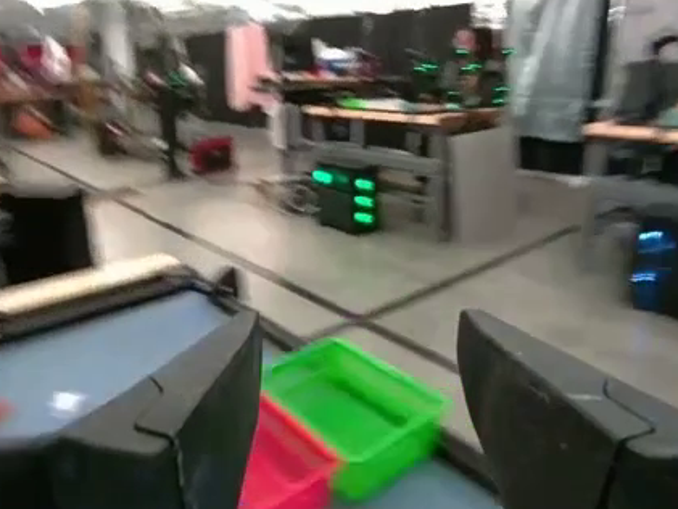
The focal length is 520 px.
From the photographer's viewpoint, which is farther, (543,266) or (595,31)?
(595,31)

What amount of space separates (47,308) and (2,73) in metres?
4.593

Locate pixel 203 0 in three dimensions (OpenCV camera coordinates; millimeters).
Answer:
(-1241, -2326, 4725)

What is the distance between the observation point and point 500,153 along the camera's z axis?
3636 mm

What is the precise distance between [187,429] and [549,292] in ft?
9.653

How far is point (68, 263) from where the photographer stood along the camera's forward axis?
91.51 inches

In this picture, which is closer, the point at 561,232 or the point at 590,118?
the point at 561,232

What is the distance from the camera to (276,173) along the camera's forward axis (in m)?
4.910

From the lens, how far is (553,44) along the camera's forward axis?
4277 millimetres

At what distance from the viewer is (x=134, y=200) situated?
453.5cm

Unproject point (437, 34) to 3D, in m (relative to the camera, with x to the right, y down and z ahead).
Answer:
(0.741, -1.667, 4.019)

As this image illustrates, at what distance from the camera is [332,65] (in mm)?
4359

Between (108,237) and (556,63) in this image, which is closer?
(108,237)

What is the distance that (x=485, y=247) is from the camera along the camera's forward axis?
3483mm

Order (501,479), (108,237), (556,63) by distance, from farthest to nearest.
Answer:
1. (556,63)
2. (108,237)
3. (501,479)

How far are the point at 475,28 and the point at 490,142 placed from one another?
2.936 feet

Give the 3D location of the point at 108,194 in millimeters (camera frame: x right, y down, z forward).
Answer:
(-1994, -523, 4424)

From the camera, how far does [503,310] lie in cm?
260.5

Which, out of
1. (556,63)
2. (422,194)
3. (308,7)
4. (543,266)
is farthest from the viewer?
(308,7)

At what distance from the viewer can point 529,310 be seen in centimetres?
260.1

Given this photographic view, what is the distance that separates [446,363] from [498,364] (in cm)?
213.0

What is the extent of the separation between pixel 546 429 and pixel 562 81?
4.797m

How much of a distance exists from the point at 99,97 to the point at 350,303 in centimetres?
346.8
